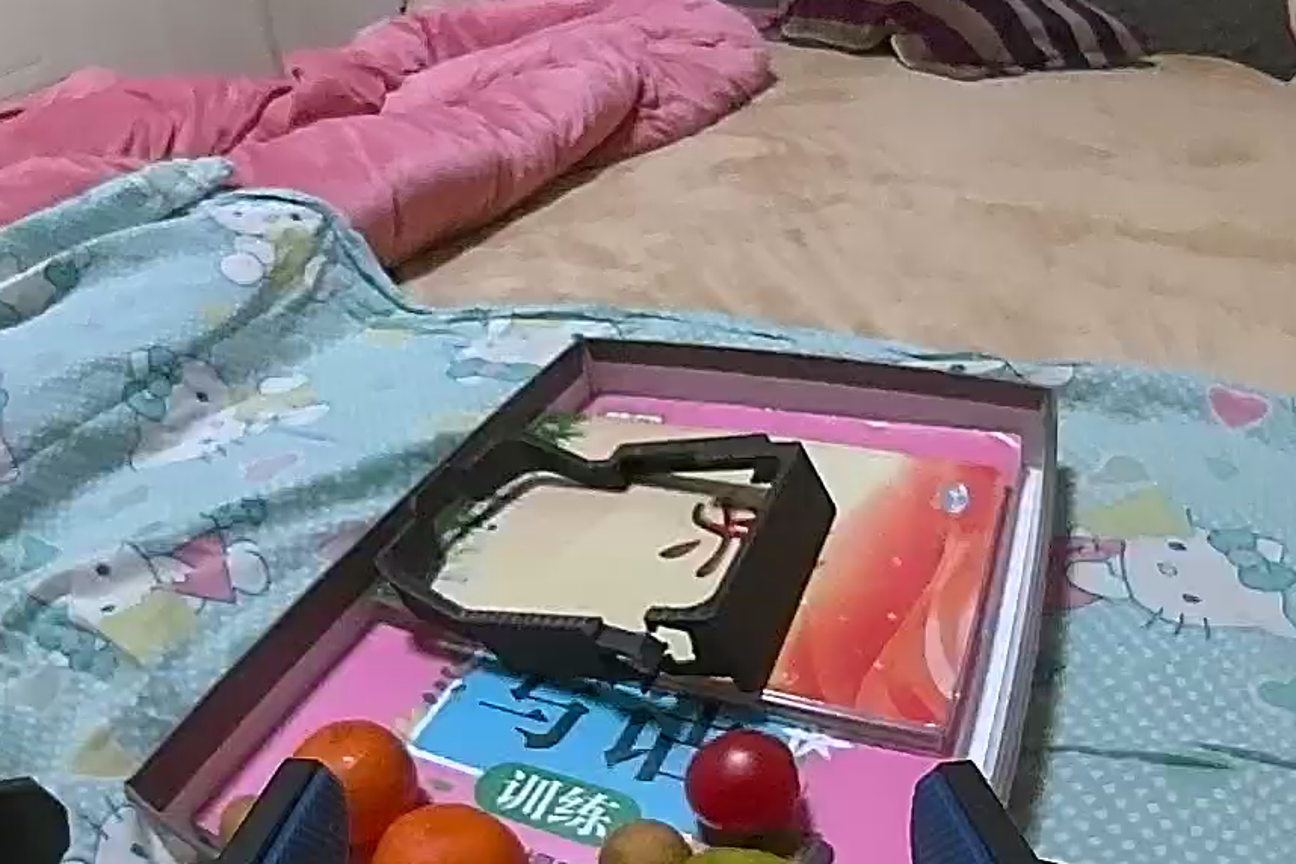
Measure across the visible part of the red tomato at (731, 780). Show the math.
Real size ≈ 3.0 cm
Edge pixels: (686, 780), (799, 780)
Apparent size = 799 - 686 = 113 px
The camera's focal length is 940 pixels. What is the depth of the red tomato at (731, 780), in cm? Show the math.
Distance from the camera = focal length · real size / apparent size = 940 · 3.0 / 113 = 25.0 cm
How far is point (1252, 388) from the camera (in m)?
0.38
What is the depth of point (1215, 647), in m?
0.27
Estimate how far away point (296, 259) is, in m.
0.56
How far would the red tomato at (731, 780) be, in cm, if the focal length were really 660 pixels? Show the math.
Distance from the camera = focal length · real size / apparent size = 660 · 3.0 / 113 = 17.5 cm
